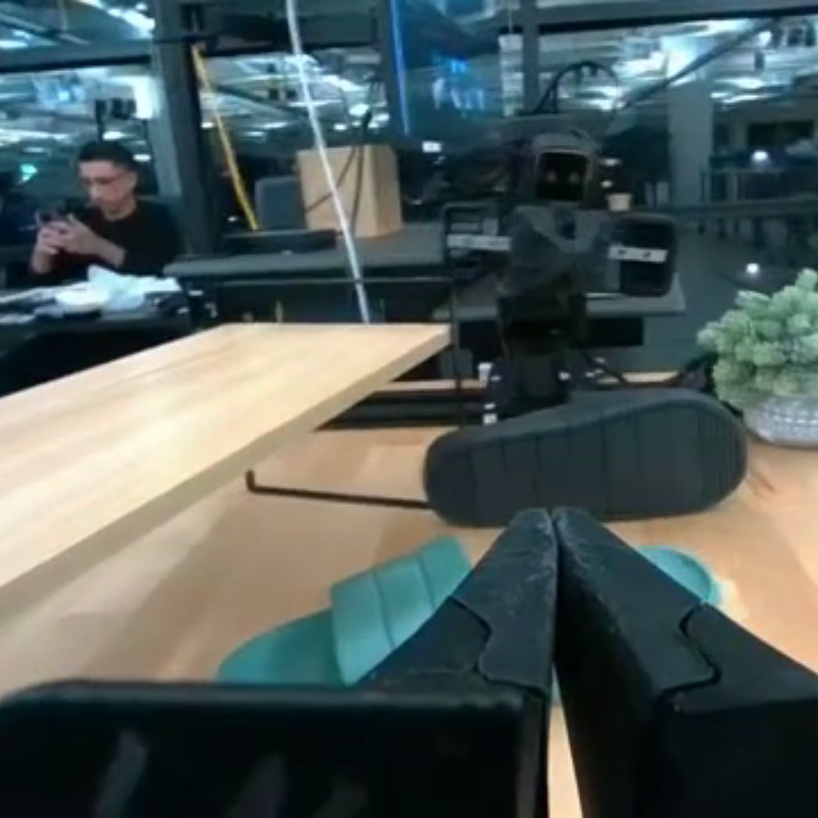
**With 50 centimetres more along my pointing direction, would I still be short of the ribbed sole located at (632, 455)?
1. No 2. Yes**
1

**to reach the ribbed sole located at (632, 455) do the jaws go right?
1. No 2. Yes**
2

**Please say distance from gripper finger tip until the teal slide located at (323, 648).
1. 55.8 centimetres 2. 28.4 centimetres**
2

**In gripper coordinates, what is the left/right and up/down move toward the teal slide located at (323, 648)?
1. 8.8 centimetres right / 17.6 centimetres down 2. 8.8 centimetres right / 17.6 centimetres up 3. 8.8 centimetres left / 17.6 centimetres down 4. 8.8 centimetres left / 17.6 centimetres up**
3

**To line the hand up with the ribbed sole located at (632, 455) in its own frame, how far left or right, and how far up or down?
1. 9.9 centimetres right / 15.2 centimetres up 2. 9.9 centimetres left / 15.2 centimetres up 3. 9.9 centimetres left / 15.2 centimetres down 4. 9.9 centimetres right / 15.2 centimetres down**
4

